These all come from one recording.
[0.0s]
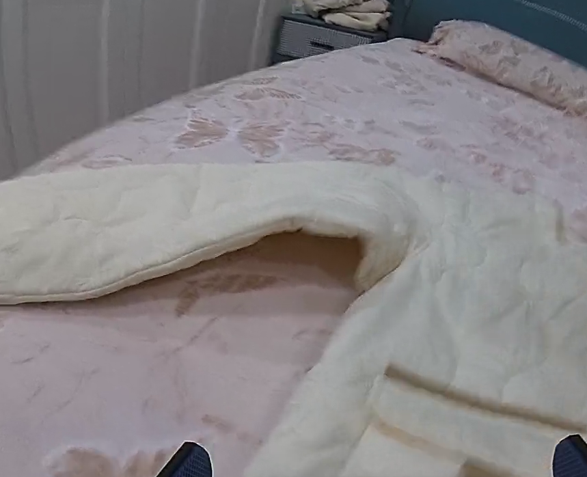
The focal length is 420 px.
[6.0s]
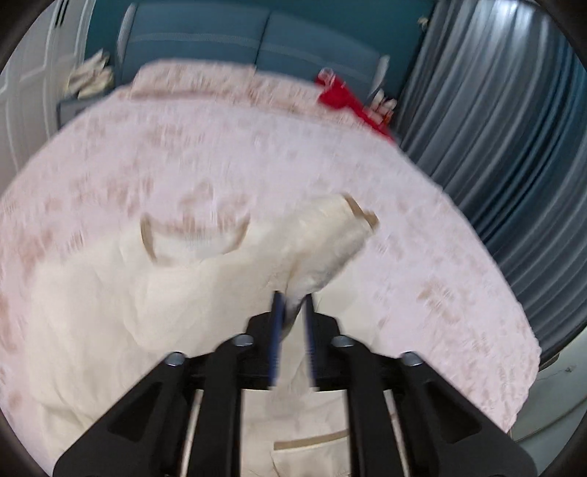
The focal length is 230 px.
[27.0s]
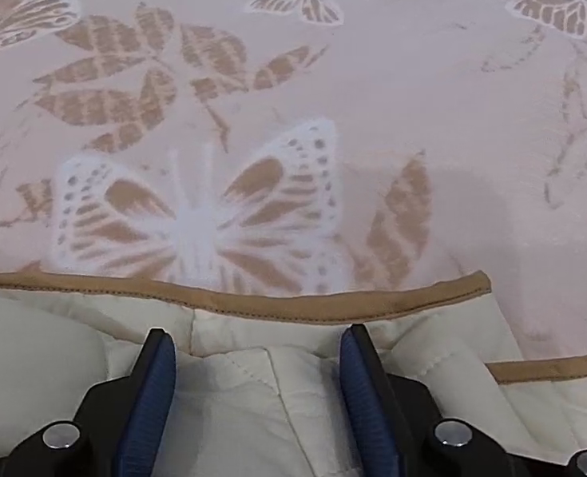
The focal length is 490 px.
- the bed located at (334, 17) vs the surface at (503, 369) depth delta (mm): 97
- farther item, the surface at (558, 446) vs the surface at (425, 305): surface at (425, 305)
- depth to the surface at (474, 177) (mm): 174
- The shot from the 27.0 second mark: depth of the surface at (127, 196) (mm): 169
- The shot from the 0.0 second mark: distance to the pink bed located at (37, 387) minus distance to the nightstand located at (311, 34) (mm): -1467
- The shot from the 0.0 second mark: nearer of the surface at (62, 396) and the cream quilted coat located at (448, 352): surface at (62, 396)
